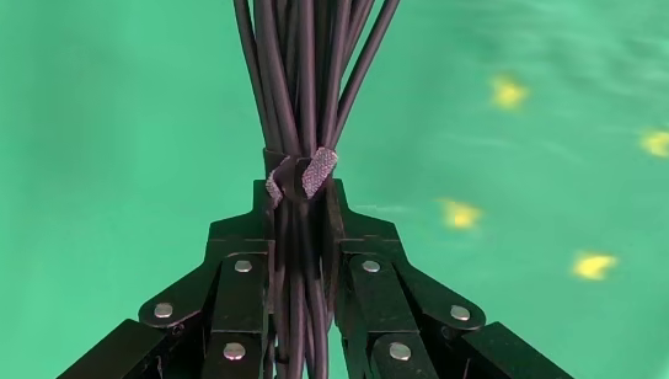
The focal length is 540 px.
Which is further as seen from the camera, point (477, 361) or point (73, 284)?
point (73, 284)

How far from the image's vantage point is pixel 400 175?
262 millimetres

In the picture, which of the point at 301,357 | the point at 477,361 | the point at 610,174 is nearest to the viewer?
the point at 477,361

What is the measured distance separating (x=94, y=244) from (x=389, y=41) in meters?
0.204

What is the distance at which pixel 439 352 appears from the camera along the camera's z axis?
0.362 ft

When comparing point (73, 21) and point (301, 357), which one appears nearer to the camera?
point (301, 357)

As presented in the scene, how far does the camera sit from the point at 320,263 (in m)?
0.154

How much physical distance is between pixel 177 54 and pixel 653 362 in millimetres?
270

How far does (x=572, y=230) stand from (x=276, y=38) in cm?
17.7

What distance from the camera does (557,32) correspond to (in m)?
0.234

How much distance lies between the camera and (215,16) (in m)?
0.257

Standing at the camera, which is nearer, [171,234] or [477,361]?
[477,361]

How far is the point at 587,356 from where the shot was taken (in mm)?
270

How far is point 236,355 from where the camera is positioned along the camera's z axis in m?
0.092

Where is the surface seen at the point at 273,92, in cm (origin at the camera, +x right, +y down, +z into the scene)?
(-1.7, -2.6, 14.3)

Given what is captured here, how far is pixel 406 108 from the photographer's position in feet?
0.832

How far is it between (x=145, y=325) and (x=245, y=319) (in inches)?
0.76

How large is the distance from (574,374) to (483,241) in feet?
0.261

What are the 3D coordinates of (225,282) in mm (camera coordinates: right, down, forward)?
(-23, 20, 113)

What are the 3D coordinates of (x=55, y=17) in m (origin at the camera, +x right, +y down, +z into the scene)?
(-0.150, -0.093, 0.272)

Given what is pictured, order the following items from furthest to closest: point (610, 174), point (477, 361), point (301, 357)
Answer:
point (610, 174), point (301, 357), point (477, 361)

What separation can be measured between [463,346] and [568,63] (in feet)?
0.566

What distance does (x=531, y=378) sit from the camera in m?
0.095
